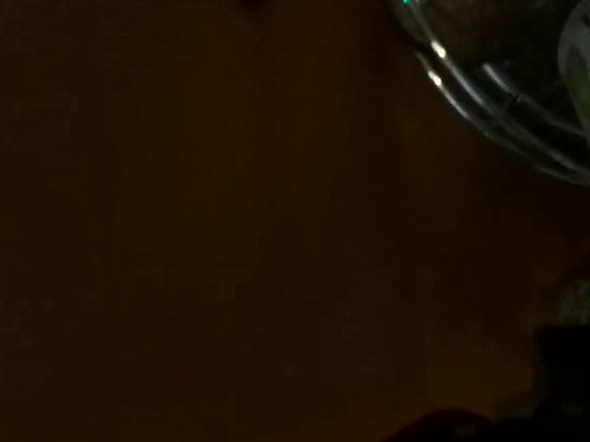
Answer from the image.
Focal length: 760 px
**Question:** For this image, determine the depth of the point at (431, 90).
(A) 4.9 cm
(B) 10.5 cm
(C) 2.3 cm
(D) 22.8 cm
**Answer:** (D) 22.8 cm

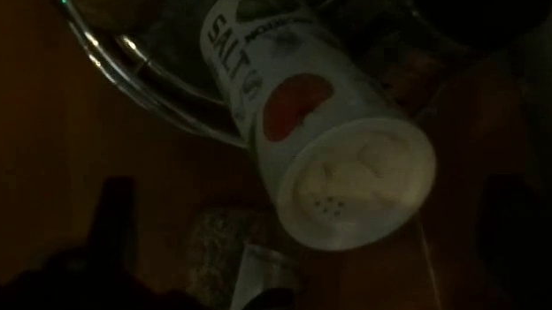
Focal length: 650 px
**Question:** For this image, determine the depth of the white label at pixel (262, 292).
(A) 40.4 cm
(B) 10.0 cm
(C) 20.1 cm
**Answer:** (C) 20.1 cm

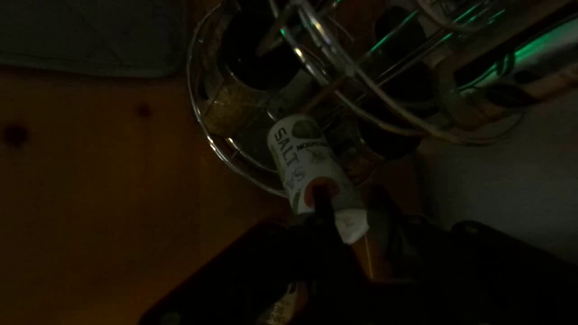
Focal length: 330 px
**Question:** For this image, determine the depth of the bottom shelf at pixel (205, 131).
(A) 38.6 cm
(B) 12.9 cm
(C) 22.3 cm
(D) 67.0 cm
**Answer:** (C) 22.3 cm

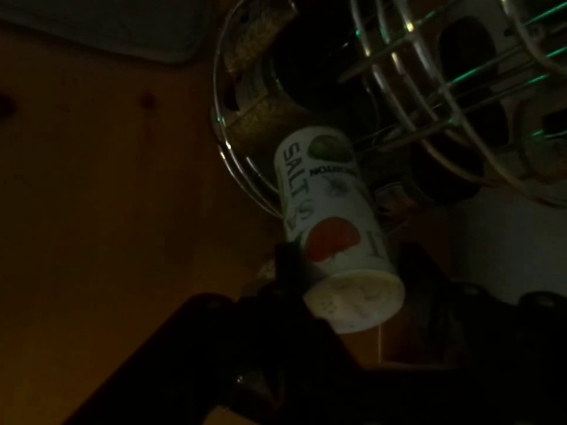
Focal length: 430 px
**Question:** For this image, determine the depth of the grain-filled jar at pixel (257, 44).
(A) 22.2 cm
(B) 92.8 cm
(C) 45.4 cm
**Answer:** (A) 22.2 cm

